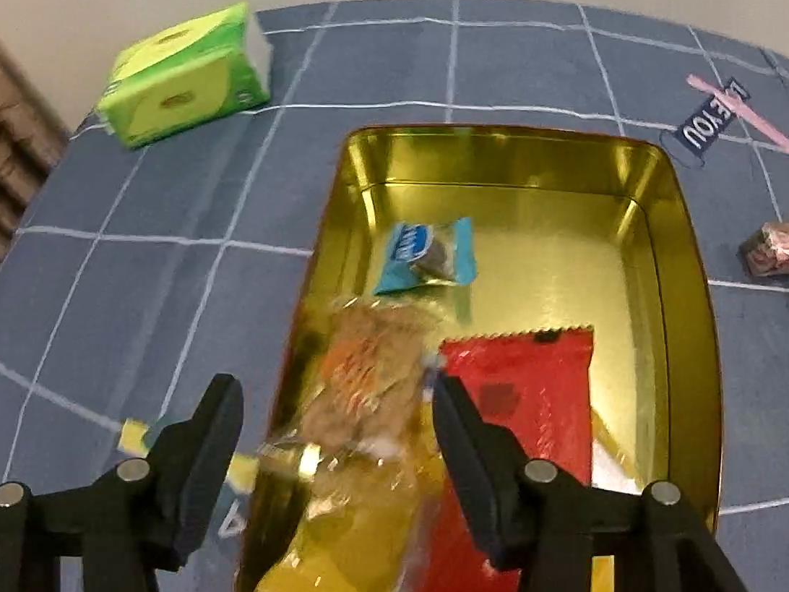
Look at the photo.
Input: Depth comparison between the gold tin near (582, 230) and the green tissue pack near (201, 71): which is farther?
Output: The green tissue pack is more distant.
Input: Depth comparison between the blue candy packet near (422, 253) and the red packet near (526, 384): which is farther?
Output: The blue candy packet is more distant.
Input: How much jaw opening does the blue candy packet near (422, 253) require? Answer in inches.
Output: Somewhere near 1.1 in.
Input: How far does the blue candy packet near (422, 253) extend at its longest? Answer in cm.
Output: Around 4.3 cm, longest side.
